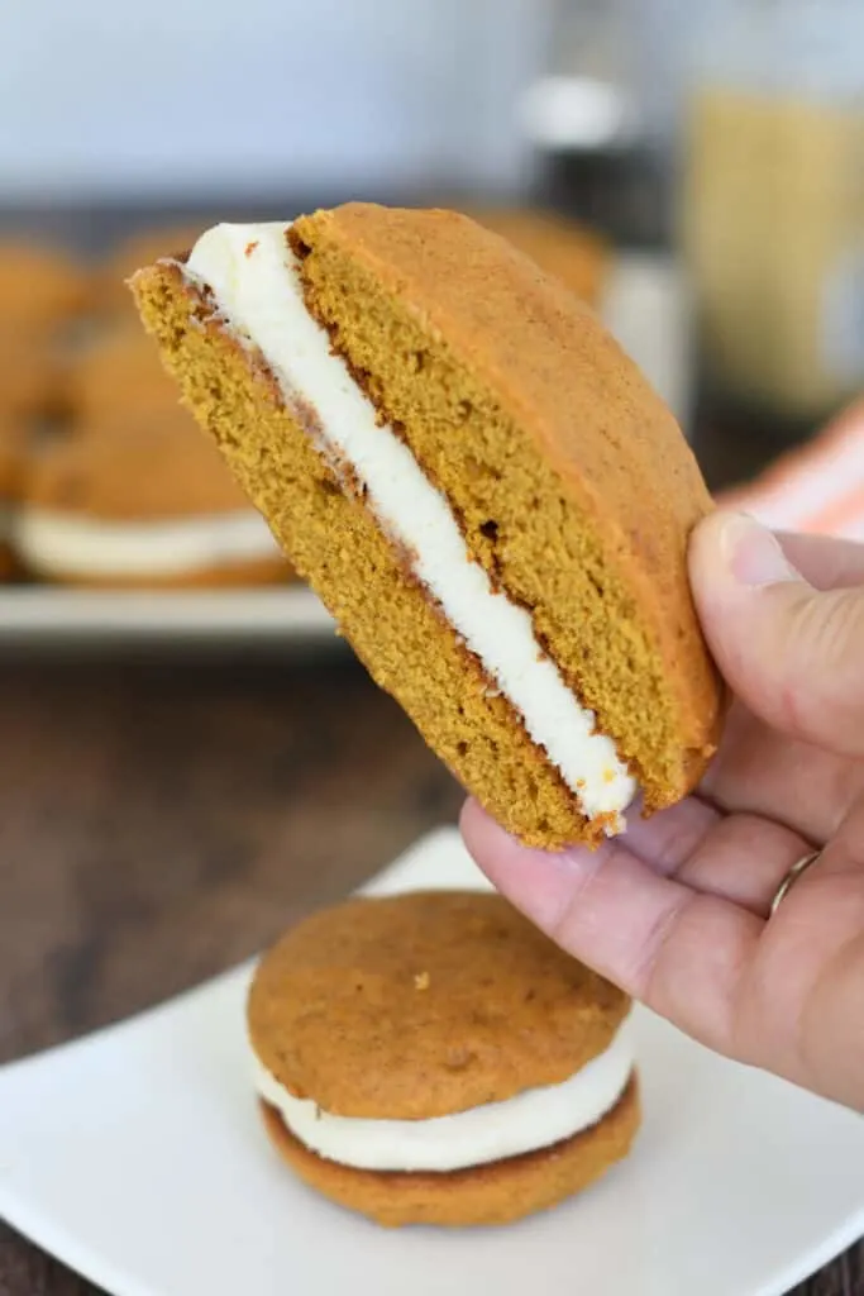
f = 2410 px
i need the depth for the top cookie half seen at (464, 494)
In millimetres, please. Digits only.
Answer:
241
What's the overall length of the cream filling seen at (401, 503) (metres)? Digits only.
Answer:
0.074
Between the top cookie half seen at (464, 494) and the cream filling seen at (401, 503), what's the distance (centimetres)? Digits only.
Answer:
0.9
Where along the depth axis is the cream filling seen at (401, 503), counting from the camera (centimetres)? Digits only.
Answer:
24.7
